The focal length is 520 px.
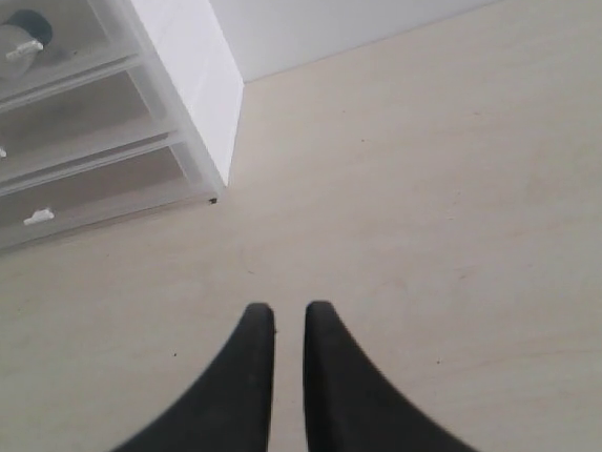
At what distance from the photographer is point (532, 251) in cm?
32.4

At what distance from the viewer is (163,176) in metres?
0.472

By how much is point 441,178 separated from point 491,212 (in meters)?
0.056

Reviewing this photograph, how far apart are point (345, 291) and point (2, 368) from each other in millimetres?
271

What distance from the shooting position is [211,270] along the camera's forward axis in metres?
0.408

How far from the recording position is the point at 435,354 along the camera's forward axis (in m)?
0.293

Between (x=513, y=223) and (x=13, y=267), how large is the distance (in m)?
0.453

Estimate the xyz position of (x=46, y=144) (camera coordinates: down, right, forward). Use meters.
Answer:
(-0.071, -0.222, 0.450)

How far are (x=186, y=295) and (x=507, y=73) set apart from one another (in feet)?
1.160

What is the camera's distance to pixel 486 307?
0.305 meters

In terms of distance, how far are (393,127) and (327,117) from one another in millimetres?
84

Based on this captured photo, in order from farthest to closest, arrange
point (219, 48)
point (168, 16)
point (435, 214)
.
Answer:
point (219, 48)
point (168, 16)
point (435, 214)

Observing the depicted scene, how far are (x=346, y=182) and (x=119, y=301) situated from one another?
8.22 inches

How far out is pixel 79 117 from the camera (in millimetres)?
434

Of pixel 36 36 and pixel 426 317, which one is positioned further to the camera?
pixel 36 36

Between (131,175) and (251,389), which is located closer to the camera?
(251,389)

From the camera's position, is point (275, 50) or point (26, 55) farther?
point (275, 50)

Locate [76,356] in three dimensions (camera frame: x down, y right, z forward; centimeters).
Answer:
(9.6, -16.5, 38.5)

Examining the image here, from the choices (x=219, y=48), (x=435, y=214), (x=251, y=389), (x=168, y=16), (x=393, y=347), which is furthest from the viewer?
(x=219, y=48)

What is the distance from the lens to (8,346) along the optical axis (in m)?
0.419

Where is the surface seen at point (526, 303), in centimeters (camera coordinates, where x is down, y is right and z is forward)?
(4.3, 12.7, 29.8)

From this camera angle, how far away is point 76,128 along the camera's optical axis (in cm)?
44.0

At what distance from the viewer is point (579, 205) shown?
13.36 inches
